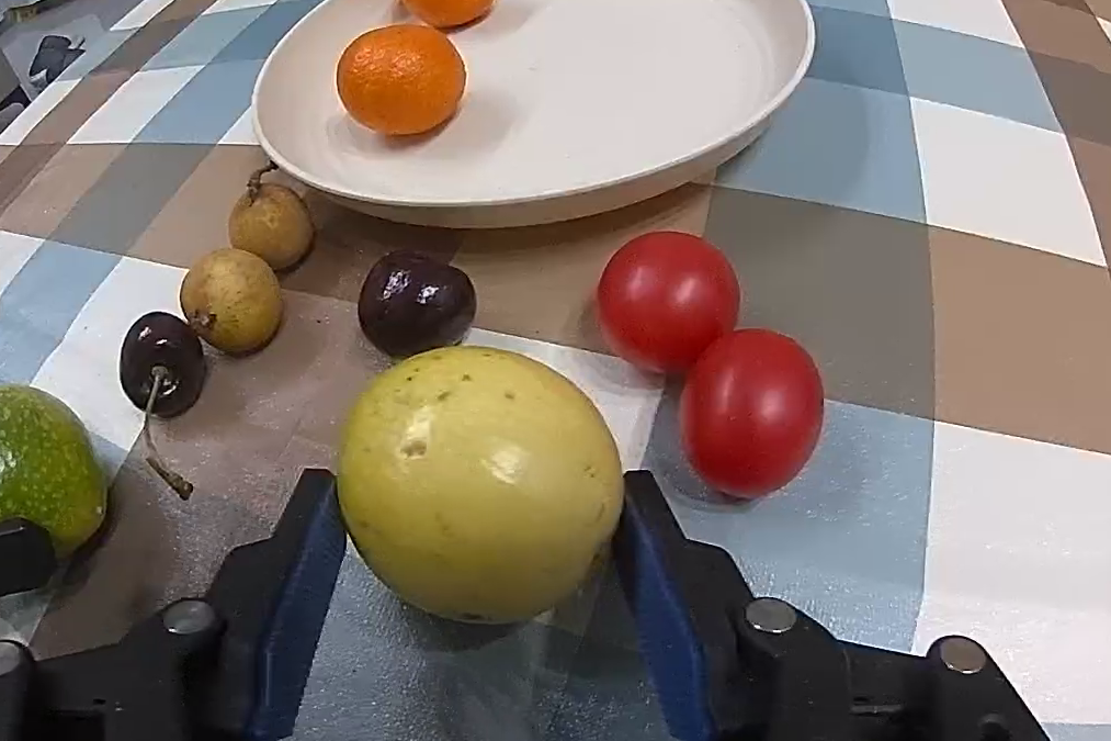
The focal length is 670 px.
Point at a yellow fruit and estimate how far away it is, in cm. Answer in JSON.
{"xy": [477, 473], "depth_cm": 9.9}
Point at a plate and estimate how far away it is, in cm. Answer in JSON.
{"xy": [636, 52], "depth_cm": 25.6}
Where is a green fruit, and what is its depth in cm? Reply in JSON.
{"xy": [8, 453], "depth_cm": 13.4}
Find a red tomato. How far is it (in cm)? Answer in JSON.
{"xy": [751, 399], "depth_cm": 12.8}
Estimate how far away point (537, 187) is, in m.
0.219
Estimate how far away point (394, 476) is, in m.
0.102
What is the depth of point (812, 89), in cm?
22.8
